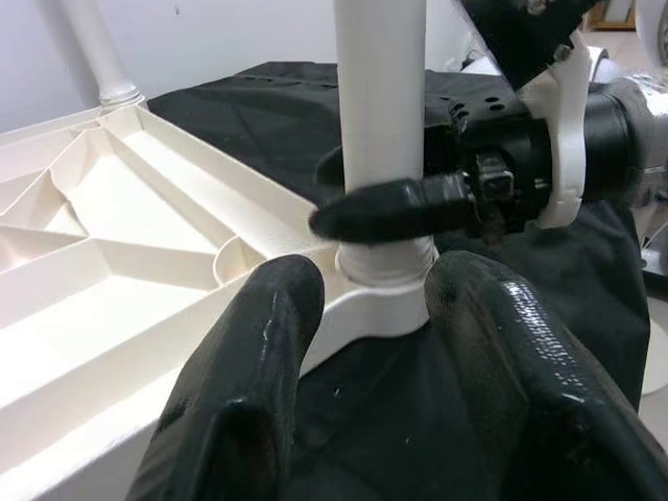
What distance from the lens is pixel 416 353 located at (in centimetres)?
19.0

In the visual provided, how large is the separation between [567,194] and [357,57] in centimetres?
10.0

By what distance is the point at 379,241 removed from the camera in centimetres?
18.7

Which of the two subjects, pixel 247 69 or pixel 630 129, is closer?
pixel 630 129

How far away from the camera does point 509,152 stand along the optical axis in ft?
0.566

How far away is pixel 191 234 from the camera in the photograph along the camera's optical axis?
11.53 inches

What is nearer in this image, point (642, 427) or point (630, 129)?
point (642, 427)

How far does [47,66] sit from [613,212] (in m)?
0.601

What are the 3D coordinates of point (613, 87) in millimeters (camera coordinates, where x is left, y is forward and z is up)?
(-118, 184, 72)

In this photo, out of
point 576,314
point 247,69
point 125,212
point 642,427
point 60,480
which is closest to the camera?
point 642,427

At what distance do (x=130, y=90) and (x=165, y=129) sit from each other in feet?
0.470

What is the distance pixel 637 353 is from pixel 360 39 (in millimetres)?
211

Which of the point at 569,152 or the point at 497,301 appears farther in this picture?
the point at 569,152

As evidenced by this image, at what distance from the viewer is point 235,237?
256 mm

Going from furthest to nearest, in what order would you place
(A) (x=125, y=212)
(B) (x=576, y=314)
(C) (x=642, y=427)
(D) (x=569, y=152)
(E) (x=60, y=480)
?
1. (A) (x=125, y=212)
2. (B) (x=576, y=314)
3. (D) (x=569, y=152)
4. (E) (x=60, y=480)
5. (C) (x=642, y=427)

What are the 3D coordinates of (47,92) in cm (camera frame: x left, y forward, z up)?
(34.7, 50.6, 19.2)

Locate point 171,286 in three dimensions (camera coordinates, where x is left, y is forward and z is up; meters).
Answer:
(0.096, 0.246, -0.019)

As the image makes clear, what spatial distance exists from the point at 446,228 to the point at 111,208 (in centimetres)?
27.8

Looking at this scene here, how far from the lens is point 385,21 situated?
159 millimetres

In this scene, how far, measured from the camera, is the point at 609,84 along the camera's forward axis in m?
0.189

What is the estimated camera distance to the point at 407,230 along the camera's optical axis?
18.0 cm

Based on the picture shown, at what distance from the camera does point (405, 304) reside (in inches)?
7.86

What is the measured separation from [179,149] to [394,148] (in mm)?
284
